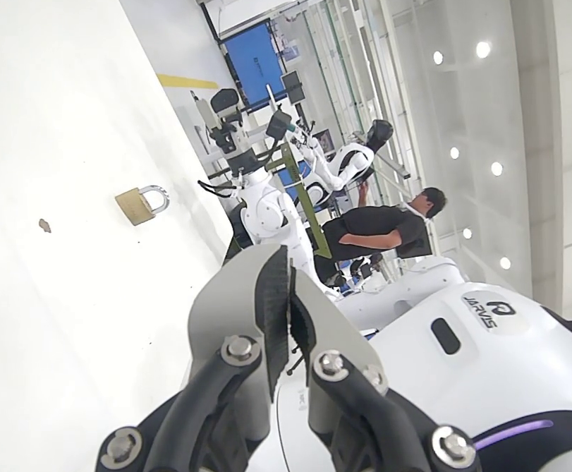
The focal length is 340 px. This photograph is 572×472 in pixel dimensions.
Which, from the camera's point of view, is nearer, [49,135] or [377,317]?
[49,135]

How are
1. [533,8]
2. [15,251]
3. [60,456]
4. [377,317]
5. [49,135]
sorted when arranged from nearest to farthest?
[60,456] → [15,251] → [49,135] → [377,317] → [533,8]

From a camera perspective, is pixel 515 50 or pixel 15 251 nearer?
pixel 15 251

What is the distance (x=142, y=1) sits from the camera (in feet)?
10.375

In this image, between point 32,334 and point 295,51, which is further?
point 295,51

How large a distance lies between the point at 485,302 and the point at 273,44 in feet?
18.478

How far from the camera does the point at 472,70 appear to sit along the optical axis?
455.9cm

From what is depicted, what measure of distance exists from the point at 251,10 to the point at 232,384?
5.464 m

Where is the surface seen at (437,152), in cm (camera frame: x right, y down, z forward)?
(255.8, -140.4, 575.2)

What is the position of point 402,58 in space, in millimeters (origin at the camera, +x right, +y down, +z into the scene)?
(1810, -2757, 5440)

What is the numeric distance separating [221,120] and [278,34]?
5.628 m

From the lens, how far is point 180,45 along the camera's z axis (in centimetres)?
378.9

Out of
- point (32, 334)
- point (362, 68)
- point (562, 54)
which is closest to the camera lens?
point (32, 334)

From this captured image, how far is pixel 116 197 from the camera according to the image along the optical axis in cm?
45.7

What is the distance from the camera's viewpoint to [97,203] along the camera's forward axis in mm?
415

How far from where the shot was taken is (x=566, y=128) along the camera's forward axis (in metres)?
3.419

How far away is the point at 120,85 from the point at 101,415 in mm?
528

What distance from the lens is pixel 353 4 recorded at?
546.7 cm

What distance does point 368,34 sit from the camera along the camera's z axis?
548.2cm

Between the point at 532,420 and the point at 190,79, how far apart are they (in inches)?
158.02

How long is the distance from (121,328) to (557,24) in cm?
433.8

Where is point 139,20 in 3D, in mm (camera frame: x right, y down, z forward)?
(-1188, -1748, 2907)

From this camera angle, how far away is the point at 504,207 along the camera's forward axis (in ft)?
15.662
